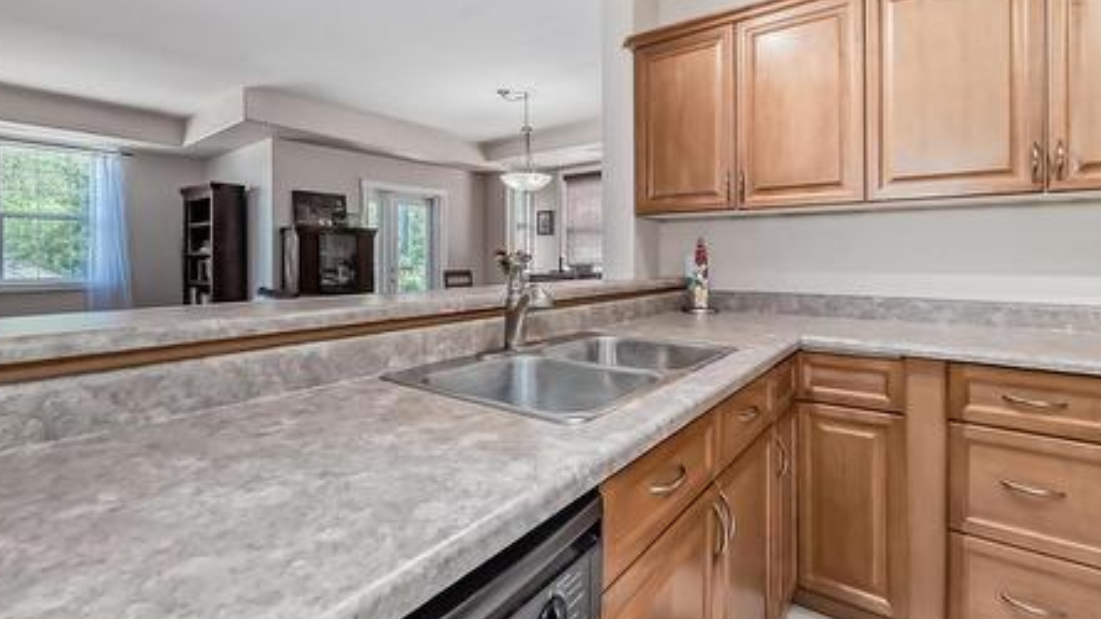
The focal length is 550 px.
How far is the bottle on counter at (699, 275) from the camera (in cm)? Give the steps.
Endpoints: (698, 238), (697, 313)
Real size ≈ 34.0 cm
Apparent size = √((698 − 697)² + (313 − 238)²) = 75 px
Depth = focal length × real size ÷ apparent size = 550 × 34.0 ÷ 75 = 249.3 cm
